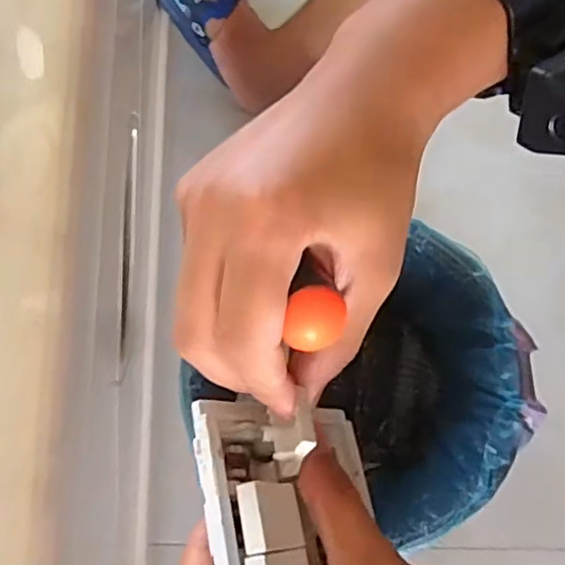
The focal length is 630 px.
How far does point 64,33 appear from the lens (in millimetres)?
328

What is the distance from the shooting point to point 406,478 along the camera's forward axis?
56.9 centimetres

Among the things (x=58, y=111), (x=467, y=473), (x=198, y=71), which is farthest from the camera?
(x=198, y=71)

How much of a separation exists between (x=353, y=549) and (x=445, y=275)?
0.332 m

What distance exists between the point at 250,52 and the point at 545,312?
0.498 meters

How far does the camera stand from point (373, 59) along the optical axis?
219 millimetres

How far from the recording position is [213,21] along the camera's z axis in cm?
69.2

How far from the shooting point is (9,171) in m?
0.312

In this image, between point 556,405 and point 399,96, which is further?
point 556,405

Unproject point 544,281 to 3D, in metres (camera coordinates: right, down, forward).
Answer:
(0.342, -0.001, 0.845)

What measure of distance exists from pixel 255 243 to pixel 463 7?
11.9 cm

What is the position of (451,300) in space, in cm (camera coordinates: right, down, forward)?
(13.5, 1.4, 51.5)

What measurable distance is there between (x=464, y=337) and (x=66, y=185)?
1.096 feet

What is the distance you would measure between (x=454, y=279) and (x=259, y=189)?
0.350 metres

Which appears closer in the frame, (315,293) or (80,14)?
(315,293)

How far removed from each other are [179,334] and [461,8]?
0.150 meters

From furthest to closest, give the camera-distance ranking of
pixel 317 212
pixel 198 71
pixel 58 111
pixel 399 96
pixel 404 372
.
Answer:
pixel 198 71 > pixel 404 372 > pixel 58 111 > pixel 399 96 > pixel 317 212

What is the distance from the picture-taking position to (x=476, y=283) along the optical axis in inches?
19.32

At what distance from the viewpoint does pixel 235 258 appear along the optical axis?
18.6cm

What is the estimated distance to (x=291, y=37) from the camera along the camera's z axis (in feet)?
2.003

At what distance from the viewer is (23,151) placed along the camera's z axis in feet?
1.029

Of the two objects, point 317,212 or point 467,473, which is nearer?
point 317,212

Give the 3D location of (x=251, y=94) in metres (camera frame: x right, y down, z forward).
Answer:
(-0.035, -0.213, 0.714)
